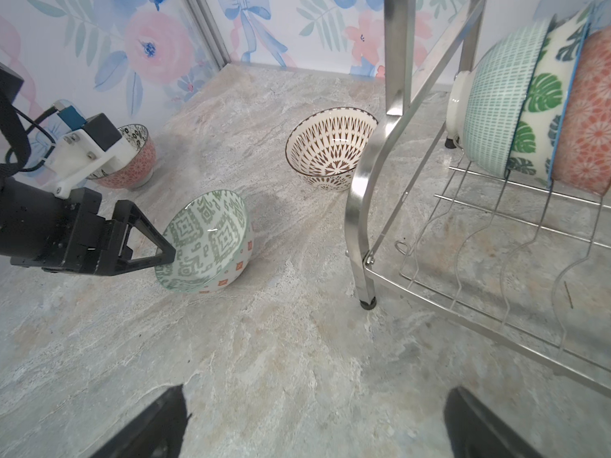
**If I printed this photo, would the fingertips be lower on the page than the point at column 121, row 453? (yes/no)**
No.

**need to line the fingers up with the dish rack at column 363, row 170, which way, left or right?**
Looks like right.

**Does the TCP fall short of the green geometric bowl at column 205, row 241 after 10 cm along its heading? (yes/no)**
yes

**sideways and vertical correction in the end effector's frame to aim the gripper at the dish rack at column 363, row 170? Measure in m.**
The sideways and vertical offset from the gripper's axis to the dish rack at column 363, row 170 is 0.031 m to the right and 0.050 m up.

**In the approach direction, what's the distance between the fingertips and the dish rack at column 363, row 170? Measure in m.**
Looks like 0.110 m.

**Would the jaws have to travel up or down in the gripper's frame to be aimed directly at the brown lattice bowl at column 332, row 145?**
To aim directly at the brown lattice bowl at column 332, row 145, the end effector must shift, in its own frame, up.

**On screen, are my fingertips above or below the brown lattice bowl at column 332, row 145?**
In the shot, the fingertips are below the brown lattice bowl at column 332, row 145.

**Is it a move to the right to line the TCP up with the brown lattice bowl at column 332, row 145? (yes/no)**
yes

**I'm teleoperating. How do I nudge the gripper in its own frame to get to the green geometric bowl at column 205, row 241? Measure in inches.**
Go 5.3 in to the left, 2.5 in down and 9.8 in forward.

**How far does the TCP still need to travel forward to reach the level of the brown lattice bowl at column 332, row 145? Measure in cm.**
32.9 cm from the fingertips.

